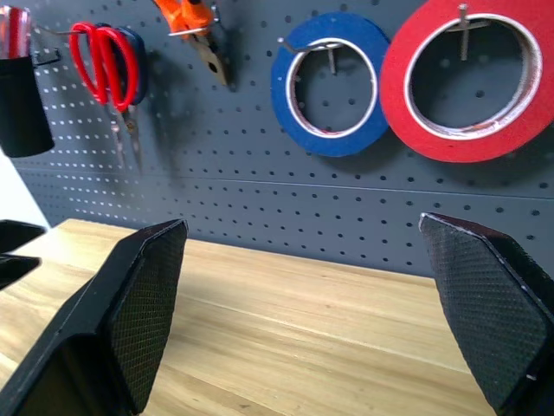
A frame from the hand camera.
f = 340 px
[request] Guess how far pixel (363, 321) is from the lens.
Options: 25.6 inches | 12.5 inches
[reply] 12.5 inches
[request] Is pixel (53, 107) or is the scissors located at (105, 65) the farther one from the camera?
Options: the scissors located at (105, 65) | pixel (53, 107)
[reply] pixel (53, 107)
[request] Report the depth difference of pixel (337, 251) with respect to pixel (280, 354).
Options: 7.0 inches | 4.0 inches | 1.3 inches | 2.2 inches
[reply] 4.0 inches
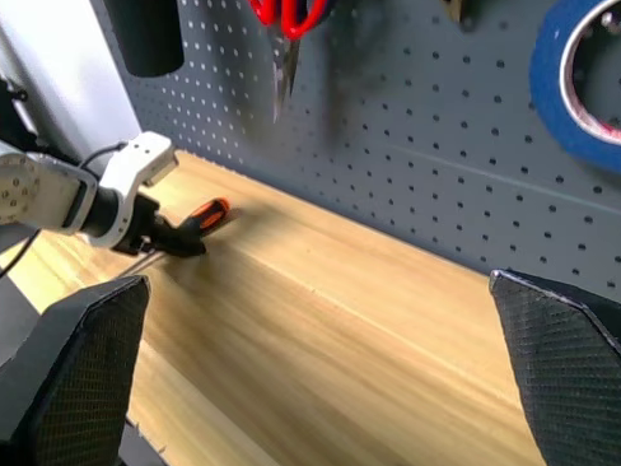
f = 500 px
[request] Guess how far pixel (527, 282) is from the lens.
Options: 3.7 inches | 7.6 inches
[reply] 3.7 inches
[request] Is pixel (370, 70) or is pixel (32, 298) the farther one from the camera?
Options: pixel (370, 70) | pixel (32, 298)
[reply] pixel (32, 298)
